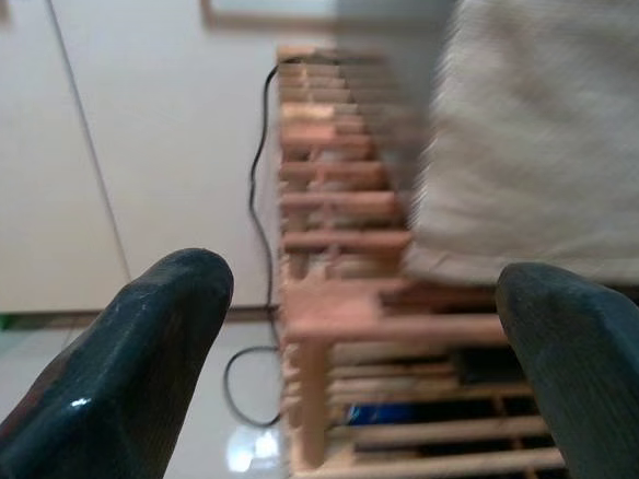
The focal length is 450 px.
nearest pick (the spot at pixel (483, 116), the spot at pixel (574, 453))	The spot at pixel (574, 453).
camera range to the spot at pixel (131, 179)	717 mm.
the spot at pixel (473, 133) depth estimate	168 mm.
